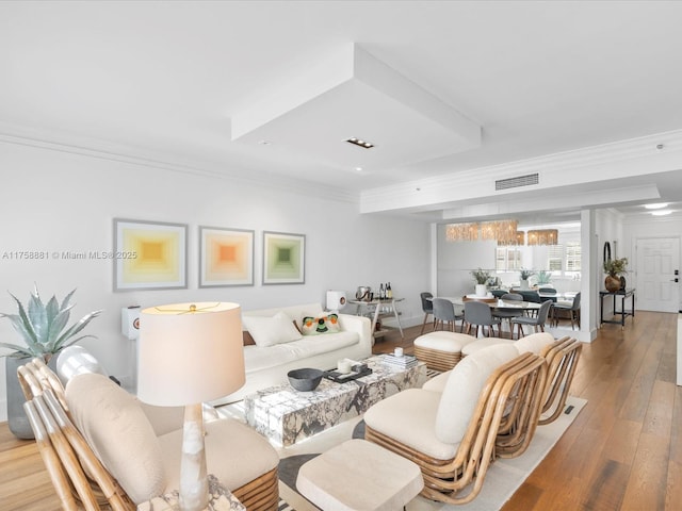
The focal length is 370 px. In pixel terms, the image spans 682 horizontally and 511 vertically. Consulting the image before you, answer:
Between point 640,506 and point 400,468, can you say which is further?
point 640,506

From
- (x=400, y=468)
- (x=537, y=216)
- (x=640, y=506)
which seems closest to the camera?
(x=400, y=468)

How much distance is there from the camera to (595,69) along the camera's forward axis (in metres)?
2.35

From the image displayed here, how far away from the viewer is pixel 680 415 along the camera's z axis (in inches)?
130

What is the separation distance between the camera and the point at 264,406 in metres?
2.86

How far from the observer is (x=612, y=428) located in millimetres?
3051

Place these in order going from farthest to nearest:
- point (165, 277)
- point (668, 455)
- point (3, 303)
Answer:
point (165, 277) > point (3, 303) > point (668, 455)

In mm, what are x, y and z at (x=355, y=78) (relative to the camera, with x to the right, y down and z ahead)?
(82, -1009, 2082)

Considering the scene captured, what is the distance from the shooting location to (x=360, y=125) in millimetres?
2785

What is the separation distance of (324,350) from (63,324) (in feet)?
8.40

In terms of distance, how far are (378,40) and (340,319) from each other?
3.81 meters

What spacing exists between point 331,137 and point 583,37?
1.77m

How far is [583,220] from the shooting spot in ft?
20.8

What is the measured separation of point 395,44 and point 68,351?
9.74 ft

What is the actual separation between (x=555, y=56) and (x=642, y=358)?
4912 millimetres

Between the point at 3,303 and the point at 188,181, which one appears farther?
the point at 188,181

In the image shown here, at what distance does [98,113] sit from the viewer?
3070mm

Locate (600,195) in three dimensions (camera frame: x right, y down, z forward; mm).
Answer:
(3667, -851, 5172)

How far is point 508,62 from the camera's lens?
2.27 metres

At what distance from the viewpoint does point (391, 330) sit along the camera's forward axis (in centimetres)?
697

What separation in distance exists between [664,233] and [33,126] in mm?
12470

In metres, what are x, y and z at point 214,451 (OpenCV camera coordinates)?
(-0.64, 0.99, 1.84)

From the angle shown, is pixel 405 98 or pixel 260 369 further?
pixel 260 369
